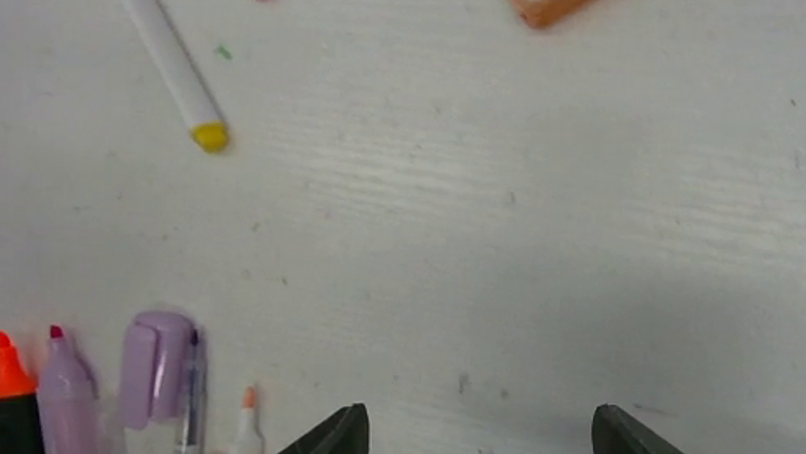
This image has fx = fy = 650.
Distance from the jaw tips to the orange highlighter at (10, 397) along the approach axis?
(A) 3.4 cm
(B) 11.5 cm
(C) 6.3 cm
C
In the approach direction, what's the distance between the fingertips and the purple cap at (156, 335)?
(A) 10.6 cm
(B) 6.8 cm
B
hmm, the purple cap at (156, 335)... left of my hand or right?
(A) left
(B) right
A
